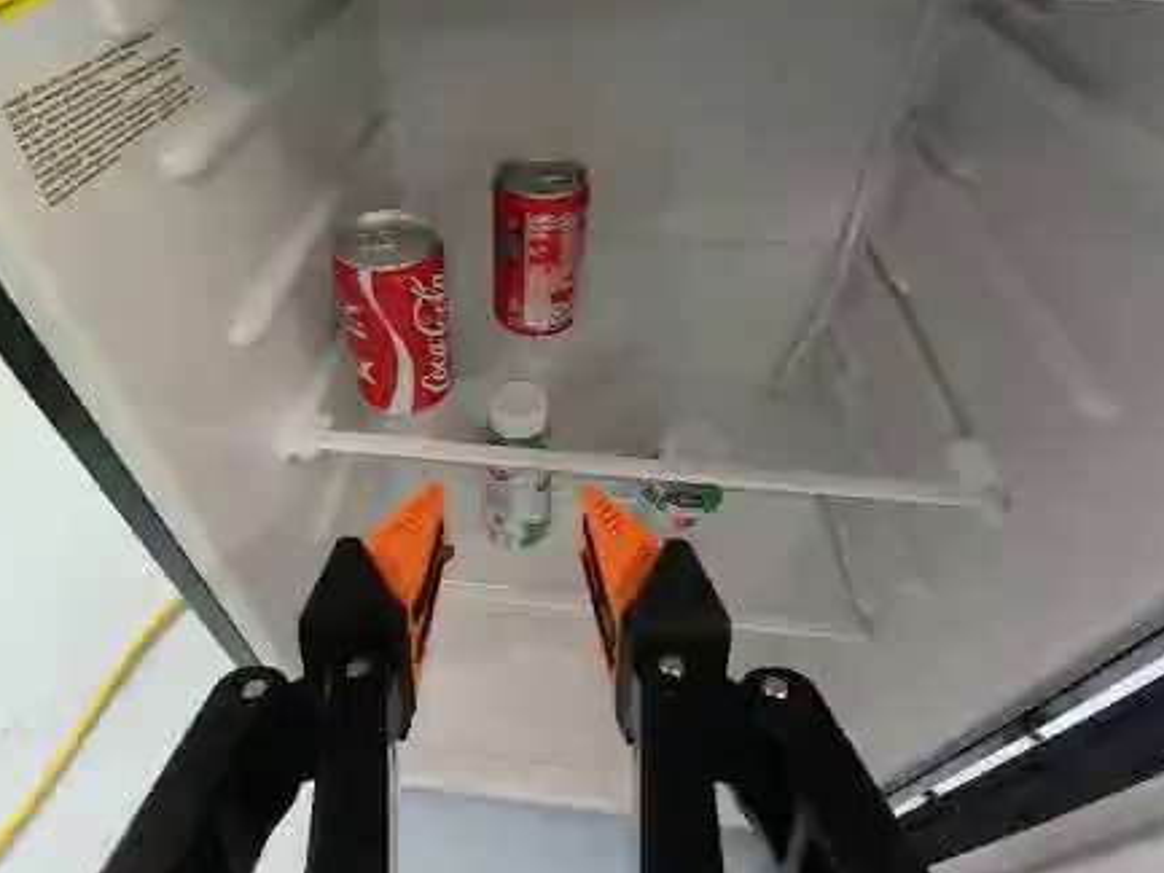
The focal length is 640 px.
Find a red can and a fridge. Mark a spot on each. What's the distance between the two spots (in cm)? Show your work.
Red can: pixel (388, 261), depth ≈ 31.7 cm
Fridge: pixel (931, 49), depth ≈ 42.1 cm
Difference in the image plane ≈ 37.8 cm
Depth difference = 42.1 - 31.7 = 10.4 cm
Distance = √(difference in the image plane² + depth difference²) = √(37.8² + 10.4²) = 39.2 cm
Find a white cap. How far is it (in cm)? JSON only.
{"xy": [520, 404], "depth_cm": 42.3}
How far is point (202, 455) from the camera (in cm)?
28.9
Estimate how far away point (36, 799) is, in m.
0.563
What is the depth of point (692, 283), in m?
0.573
